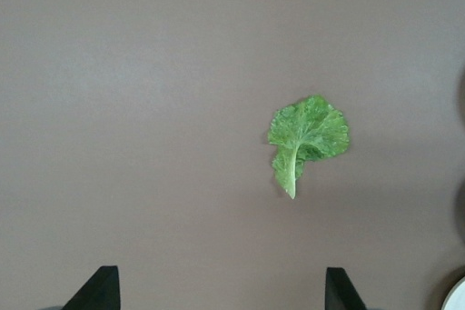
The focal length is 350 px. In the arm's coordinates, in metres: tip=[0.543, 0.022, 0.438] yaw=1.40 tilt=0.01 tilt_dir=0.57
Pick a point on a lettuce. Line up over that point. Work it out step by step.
Lettuce: pixel (309, 130)
Where the gripper would land: (236, 165)
Offset right in the picture ~ 0.123 m
Offset up in the picture ~ 0.058 m
Picture right, in the arm's axes = (cos(yaw), sin(yaw)) = (cos(1.40), sin(1.40)) = (0.170, 0.985)
Picture up, in the arm's axes = (-sin(yaw), cos(yaw)) = (-0.985, 0.170)
Move = offset right * picture right + offset up * picture up = 0.123 * (0.170, 0.985) + 0.058 * (-0.985, 0.170) = (-0.036, 0.131) m
Goal = tip + move = (0.543, 0.022) + (-0.036, 0.131) = (0.507, 0.153) m
Length of the move = sqrt((-0.036)**2 + 0.131**2) = 0.136 m
Already lined up (within 0.02 m)? 0.136 >= 0.02, so no
